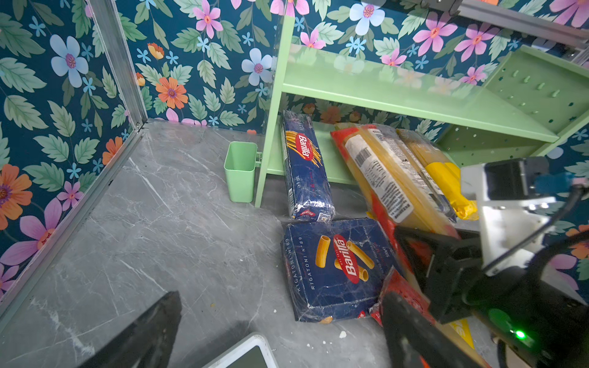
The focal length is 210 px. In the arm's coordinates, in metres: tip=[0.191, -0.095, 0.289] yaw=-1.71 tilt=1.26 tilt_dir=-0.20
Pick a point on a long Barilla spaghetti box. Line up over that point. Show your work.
Long Barilla spaghetti box: pixel (305, 177)
Where the gripper would land: below the picture
Offset right in the picture ≈ 0.062 m
Offset up in the picture ≈ 0.212 m
Picture right, in the arm's axes = (cos(yaw), sin(yaw)) = (cos(-1.71), sin(-1.71)) = (-0.139, -0.990)
Picture up, in the arm's axes = (-sin(yaw), cos(yaw)) = (0.990, -0.139)
Move = offset right · picture right + offset up · picture up = 0.062 · (-0.139, -0.990) + 0.212 · (0.990, -0.139) = (0.201, -0.091) m
Target = tip + move = (0.191, -0.095) + (0.201, -0.091) = (0.392, -0.186) m
Distance to move = √(0.201² + (-0.091)²) = 0.221 m
Lined up before the move (within 0.02 m)? 0.221 ≥ 0.02, so no
